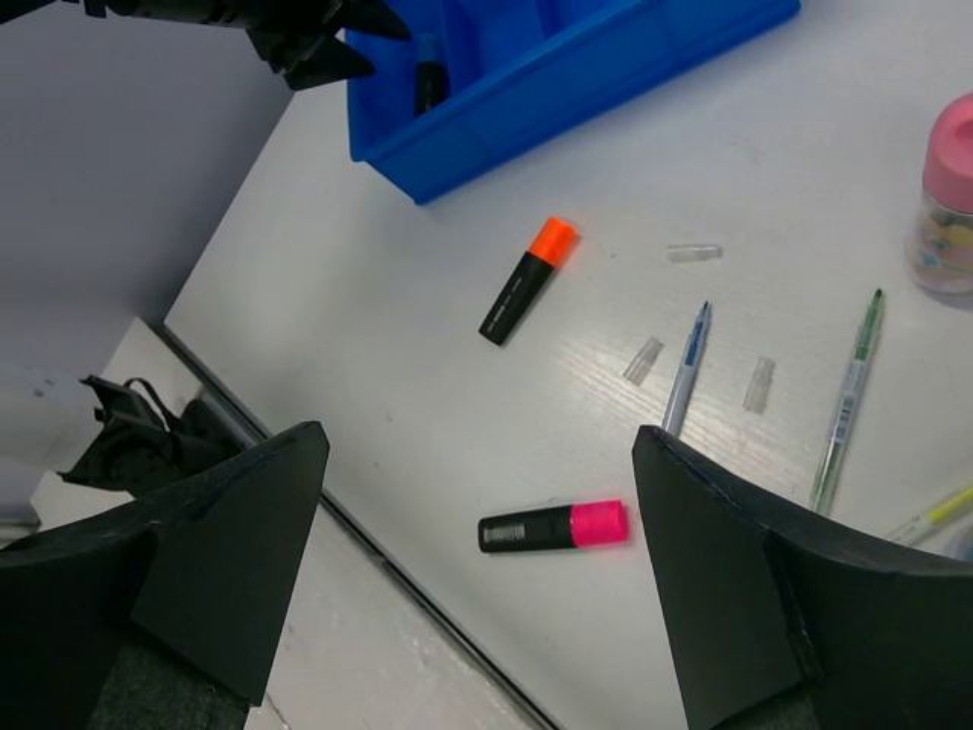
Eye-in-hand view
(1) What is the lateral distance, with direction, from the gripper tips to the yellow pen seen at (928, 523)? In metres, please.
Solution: 0.221 metres right
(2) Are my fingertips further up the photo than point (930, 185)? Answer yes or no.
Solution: no
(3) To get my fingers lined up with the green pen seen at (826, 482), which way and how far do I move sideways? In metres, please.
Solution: 0.184 metres right
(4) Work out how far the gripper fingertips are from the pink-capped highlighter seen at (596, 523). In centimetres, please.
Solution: 24.2 centimetres
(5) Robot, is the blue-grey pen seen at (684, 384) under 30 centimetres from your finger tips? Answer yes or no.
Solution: yes
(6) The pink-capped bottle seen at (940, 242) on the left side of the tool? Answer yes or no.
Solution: no
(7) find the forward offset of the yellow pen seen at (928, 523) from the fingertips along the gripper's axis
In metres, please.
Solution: 0.048 metres
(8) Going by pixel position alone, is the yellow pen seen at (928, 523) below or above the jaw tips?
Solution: below
